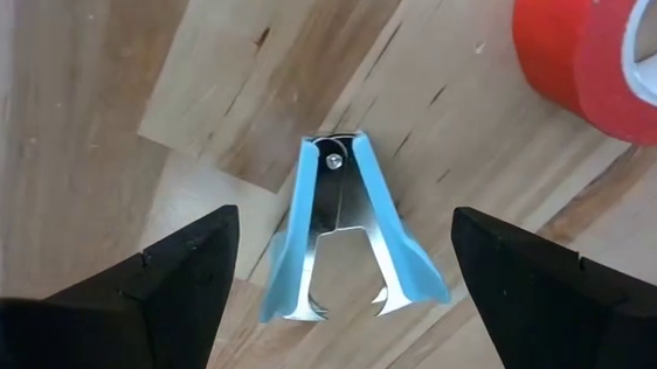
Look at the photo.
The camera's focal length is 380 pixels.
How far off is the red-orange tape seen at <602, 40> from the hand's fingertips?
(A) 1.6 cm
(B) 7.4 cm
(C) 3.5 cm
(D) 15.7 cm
(B) 7.4 cm

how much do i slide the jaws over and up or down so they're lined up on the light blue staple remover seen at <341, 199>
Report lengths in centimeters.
Left: 0.1 cm, up: 0.8 cm

